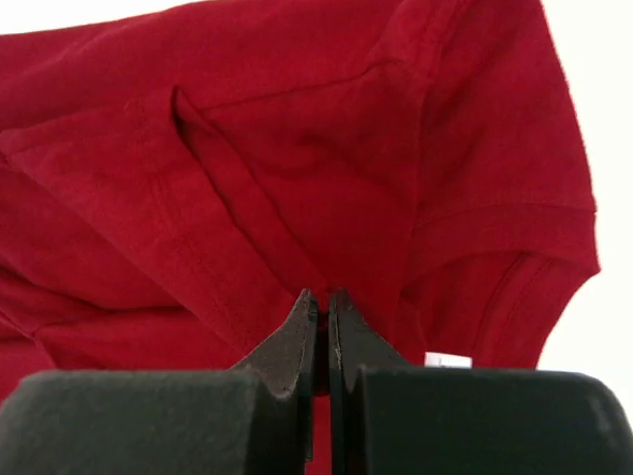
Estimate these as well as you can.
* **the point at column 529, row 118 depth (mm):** 160
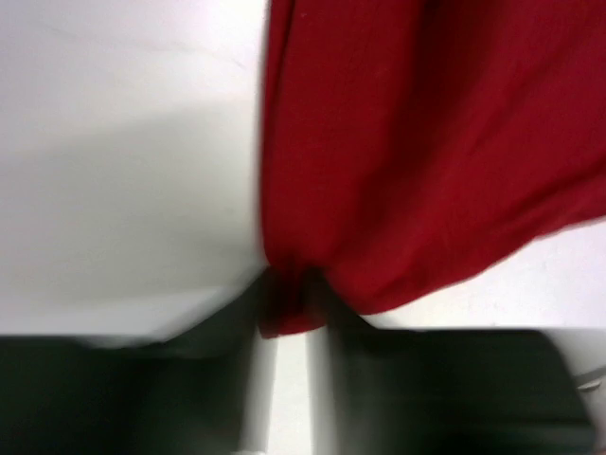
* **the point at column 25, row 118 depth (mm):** 98
